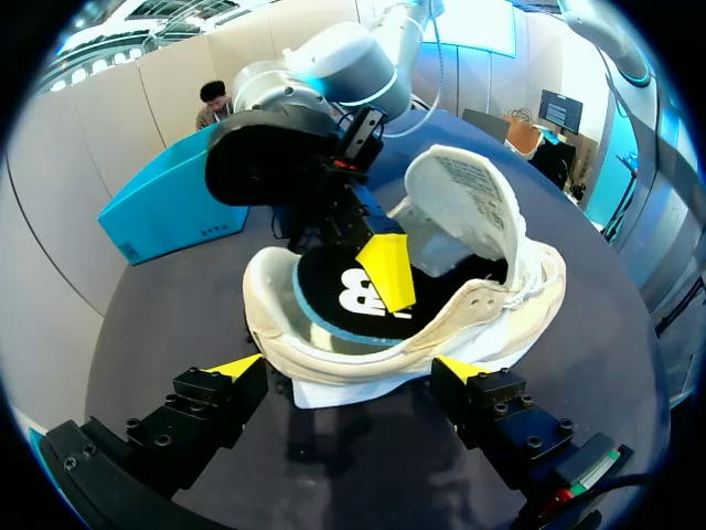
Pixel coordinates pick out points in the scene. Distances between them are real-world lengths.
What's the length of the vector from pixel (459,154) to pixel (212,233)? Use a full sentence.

The distance of pixel (459,154) from pixel (212,233) is about 0.360 meters.

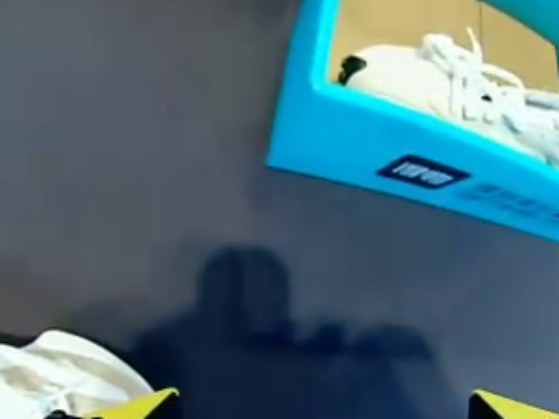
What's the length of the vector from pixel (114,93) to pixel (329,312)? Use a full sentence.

The distance of pixel (114,93) from pixel (329,312) is about 0.261 meters.

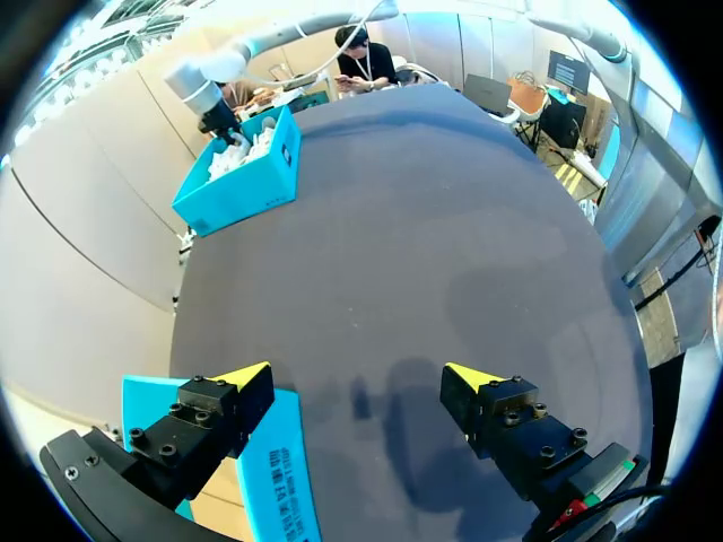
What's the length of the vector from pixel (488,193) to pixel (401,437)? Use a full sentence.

The distance of pixel (488,193) from pixel (401,437) is about 0.461 meters.

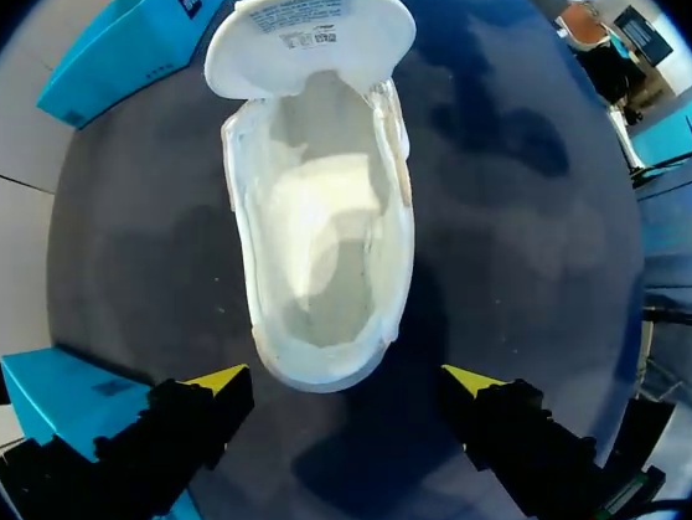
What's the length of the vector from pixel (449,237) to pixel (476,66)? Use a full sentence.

The distance of pixel (449,237) from pixel (476,66) is about 0.226 meters.

